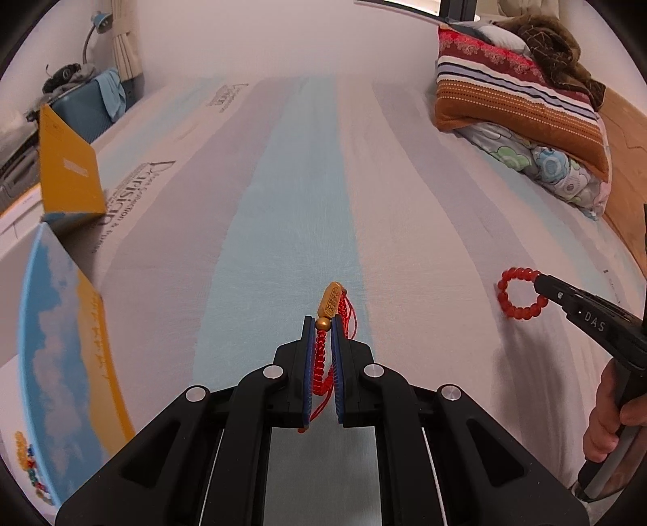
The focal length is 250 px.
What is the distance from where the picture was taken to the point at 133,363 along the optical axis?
165 millimetres

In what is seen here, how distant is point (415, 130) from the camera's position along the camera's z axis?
598 millimetres

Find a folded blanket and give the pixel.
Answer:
(517, 101)

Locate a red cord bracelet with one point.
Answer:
(319, 358)

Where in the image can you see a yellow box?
(67, 173)

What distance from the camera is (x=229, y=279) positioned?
0.759 feet

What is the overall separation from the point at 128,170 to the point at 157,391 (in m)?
0.468

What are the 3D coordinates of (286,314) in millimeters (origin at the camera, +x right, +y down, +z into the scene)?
(-30, 43, 213)

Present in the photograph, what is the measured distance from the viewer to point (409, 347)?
7.88 inches

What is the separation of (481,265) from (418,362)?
0.171 metres

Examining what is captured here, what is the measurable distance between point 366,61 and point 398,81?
167 millimetres

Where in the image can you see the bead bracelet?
[519, 293]

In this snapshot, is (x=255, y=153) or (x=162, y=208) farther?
(x=255, y=153)

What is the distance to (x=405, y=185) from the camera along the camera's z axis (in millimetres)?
383

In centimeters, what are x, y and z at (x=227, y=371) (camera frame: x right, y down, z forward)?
(-7.4, 8.4, 17.6)

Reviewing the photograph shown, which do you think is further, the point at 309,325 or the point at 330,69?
the point at 330,69

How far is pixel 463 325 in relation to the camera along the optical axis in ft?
0.711

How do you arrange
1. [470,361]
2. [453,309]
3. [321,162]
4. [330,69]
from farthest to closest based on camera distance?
[330,69]
[321,162]
[453,309]
[470,361]

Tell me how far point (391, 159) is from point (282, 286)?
364 millimetres

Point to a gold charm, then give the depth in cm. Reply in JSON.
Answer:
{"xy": [329, 300], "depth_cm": 12.9}

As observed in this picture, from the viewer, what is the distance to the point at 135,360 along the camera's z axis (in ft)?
0.546

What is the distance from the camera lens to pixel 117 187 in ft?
1.106
